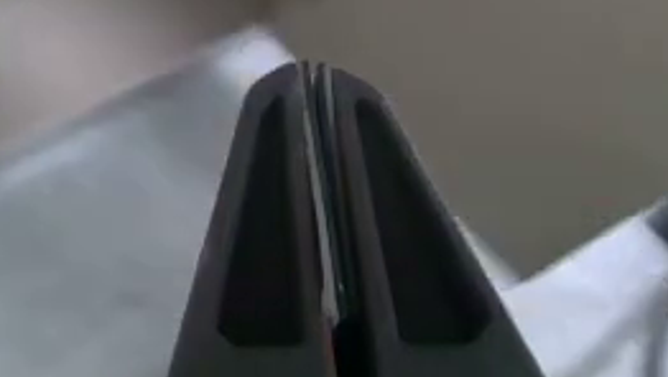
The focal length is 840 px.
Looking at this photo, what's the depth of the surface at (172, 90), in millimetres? The camera is 968 mm from the surface at (172, 90).
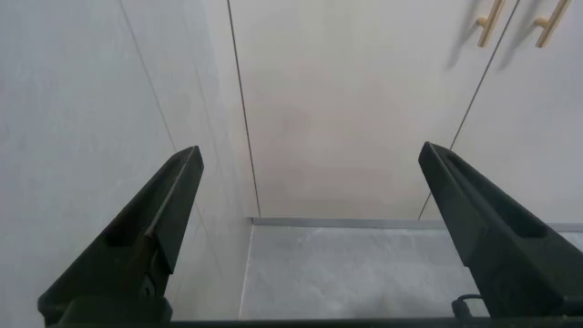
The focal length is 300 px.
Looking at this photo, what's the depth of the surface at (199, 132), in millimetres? The camera is 389 mm from the surface at (199, 132).
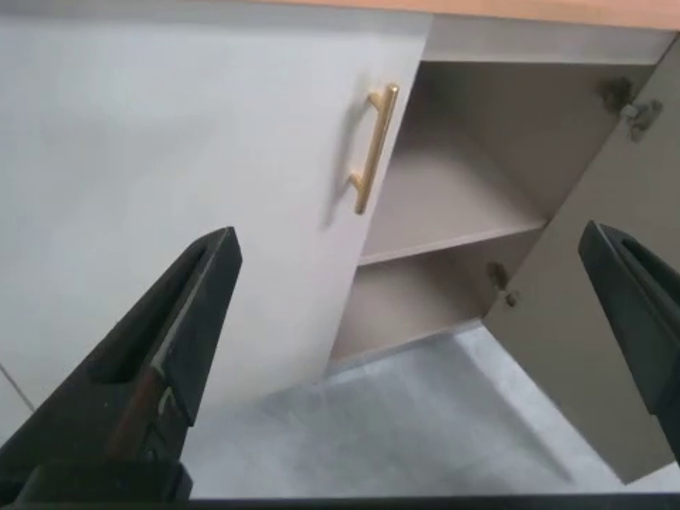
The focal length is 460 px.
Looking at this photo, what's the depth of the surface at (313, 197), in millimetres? The camera is 479 mm from the surface at (313, 197).
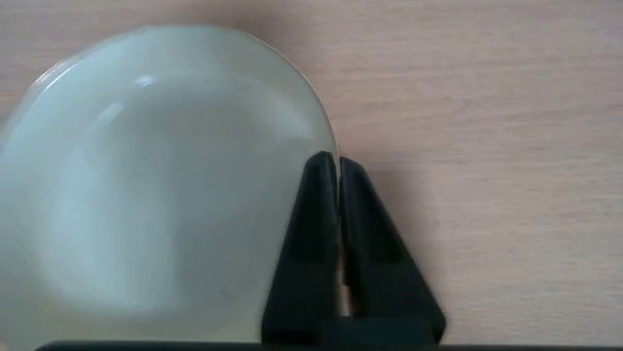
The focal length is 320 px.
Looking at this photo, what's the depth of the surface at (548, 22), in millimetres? The camera is 144 mm from the surface at (548, 22).
